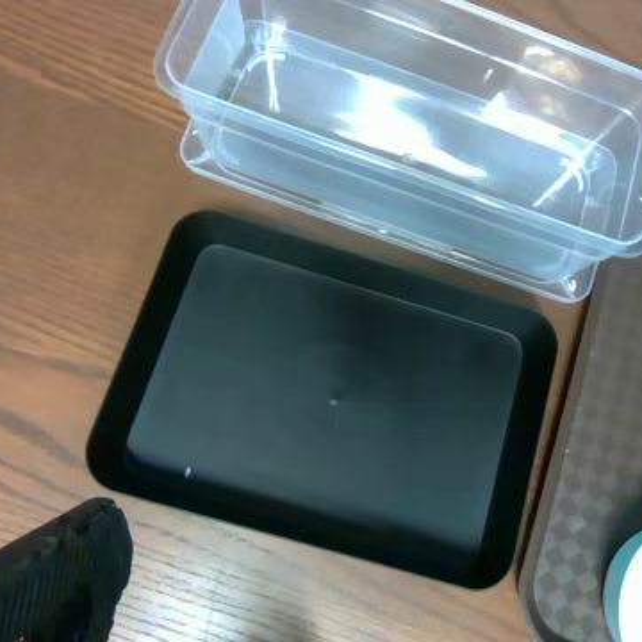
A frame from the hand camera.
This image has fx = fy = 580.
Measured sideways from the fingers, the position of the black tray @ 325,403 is 1.7 inches left.
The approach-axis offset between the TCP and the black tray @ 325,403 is 10.3 inches.
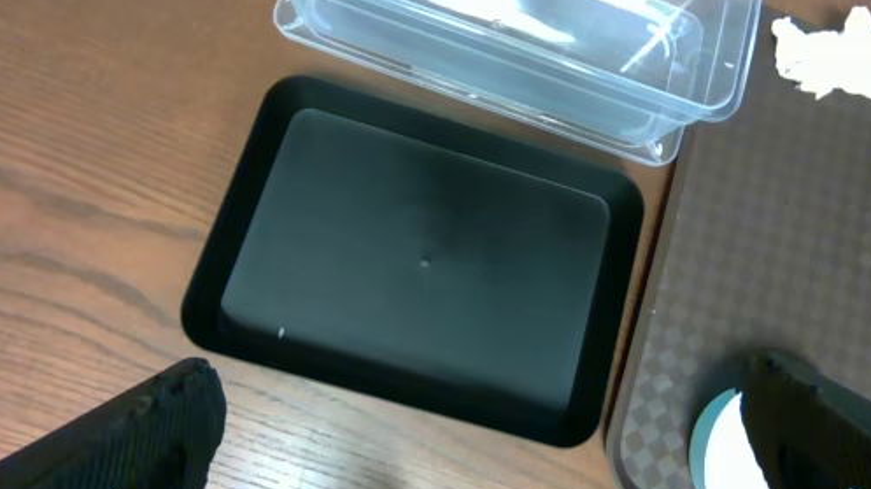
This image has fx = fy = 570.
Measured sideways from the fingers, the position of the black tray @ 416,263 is 1.7 inches left.
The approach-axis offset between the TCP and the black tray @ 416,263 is 10.4 inches.
